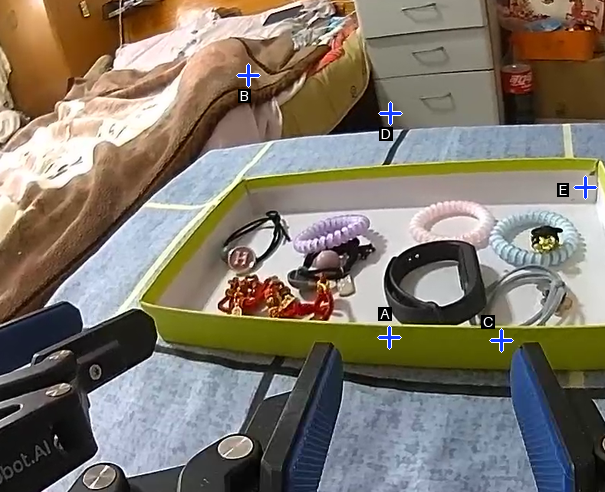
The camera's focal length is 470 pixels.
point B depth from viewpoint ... 106.8 cm
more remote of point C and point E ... point E
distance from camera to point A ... 20.7 cm
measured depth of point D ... 143.9 cm
